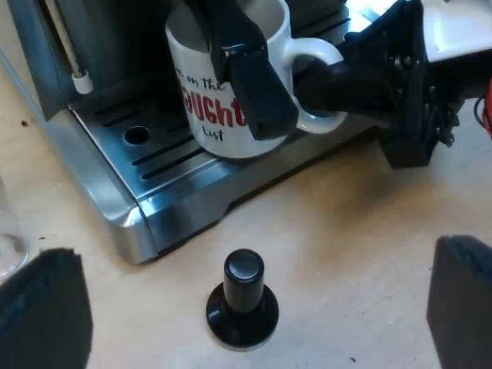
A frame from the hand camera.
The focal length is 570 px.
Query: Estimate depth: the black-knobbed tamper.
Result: 354 millimeters.
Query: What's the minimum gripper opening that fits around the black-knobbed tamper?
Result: 46 millimeters.
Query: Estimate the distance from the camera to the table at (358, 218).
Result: 452 millimeters.
